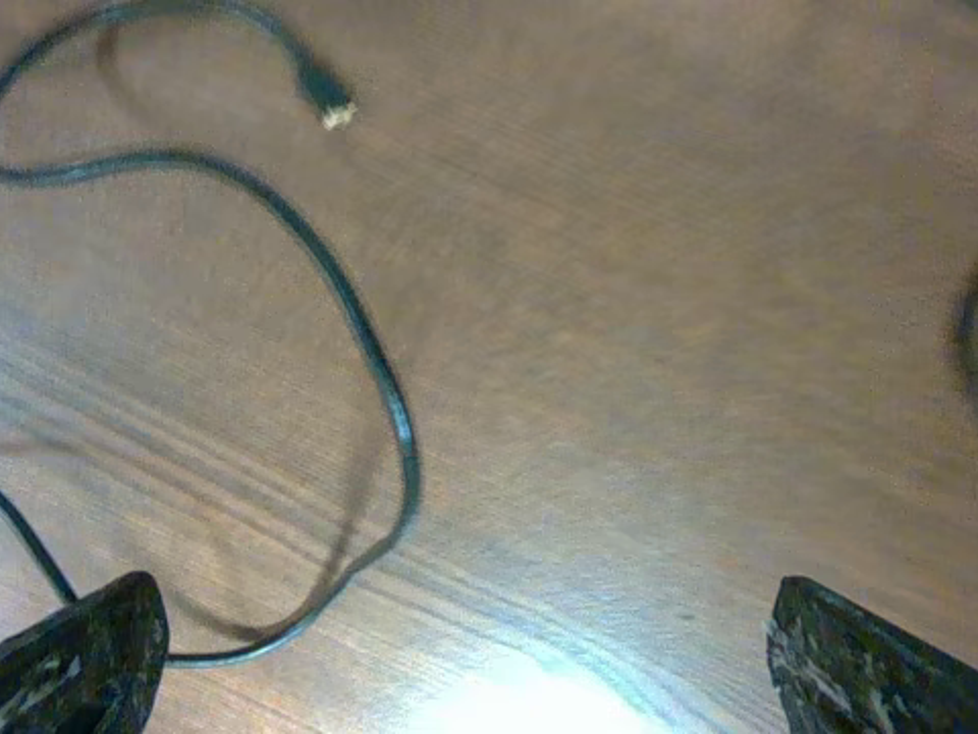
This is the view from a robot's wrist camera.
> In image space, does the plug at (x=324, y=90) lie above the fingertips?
yes
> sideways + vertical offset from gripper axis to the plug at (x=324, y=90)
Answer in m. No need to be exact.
left: 0.07, up: 0.06
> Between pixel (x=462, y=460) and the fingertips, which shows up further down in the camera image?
the fingertips
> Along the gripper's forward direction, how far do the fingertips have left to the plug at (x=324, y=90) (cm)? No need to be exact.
25
